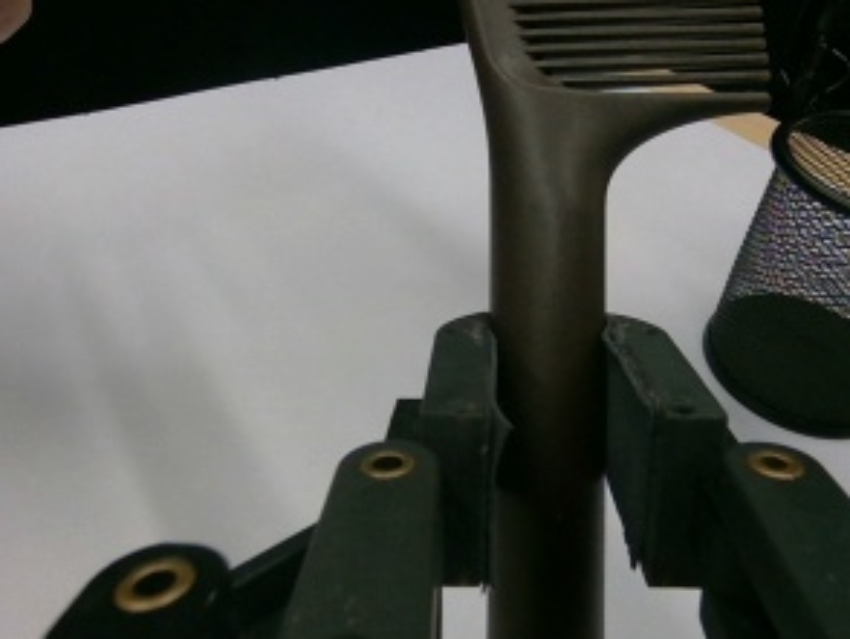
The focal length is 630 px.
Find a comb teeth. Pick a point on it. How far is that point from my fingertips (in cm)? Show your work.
Where the fingertips would meet: at (543, 365), depth ≈ 11.2 cm
Comb teeth: at (611, 33), depth ≈ 8.7 cm
Ahead = object depth - fingertip depth = 8.7 - 11.2 = -2.5 cm
Right of the fingertips ≈ 0.8 cm
Down from the fingertips ≈ -4.7 cm
Distance = sqrt(ahead^2 + right^2 + down^2) = sqrt((-2.5)^2 + 0.8^2 + (-4.7)^2) = 5.4 cm
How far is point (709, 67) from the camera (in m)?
0.087
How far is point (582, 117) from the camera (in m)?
0.083
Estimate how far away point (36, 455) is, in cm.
21.7
